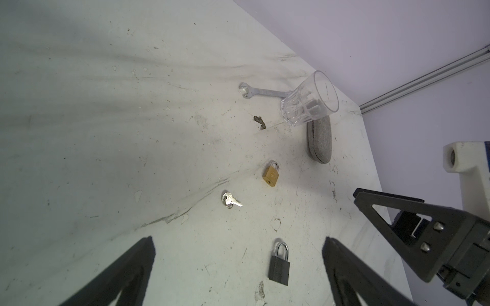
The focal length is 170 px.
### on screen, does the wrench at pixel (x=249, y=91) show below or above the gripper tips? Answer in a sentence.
The wrench at pixel (x=249, y=91) appears above the gripper tips in the 2D image.

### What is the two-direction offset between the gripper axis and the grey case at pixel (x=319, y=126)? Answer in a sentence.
It's 18.4 centimetres right and 4.4 centimetres down.

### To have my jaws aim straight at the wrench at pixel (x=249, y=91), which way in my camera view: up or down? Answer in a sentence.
Go up.

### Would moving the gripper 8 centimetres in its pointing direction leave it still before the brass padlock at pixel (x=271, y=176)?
Yes

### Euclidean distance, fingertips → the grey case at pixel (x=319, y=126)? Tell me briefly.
Around 36.5 centimetres to the grey case.

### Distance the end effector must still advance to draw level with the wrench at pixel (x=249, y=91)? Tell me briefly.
Around 27.5 centimetres forward.

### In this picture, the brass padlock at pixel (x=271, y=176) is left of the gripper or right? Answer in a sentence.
That's right.

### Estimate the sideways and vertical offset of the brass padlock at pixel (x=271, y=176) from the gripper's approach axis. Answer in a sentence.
Shift 5.4 centimetres right and 7.9 centimetres down.

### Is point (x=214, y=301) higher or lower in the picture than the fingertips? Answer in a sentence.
In the picture, point (x=214, y=301) appears lower than the fingertips.

